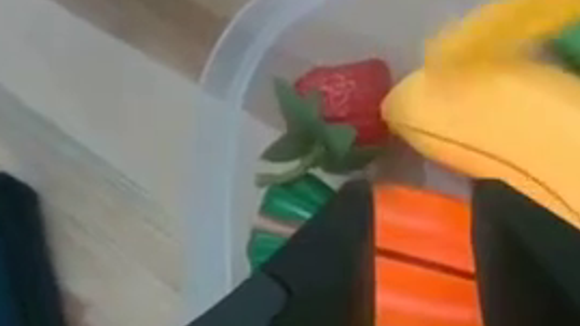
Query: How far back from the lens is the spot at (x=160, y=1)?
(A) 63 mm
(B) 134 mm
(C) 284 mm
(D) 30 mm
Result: C
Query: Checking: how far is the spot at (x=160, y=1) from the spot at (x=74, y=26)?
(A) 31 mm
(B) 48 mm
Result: B
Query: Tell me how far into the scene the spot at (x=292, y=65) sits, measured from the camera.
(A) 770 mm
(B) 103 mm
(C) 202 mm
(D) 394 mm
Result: C
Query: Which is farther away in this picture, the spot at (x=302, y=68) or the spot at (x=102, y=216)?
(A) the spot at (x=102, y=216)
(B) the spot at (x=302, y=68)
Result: A
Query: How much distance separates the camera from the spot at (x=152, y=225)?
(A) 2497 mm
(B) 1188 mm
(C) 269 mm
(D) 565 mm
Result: C
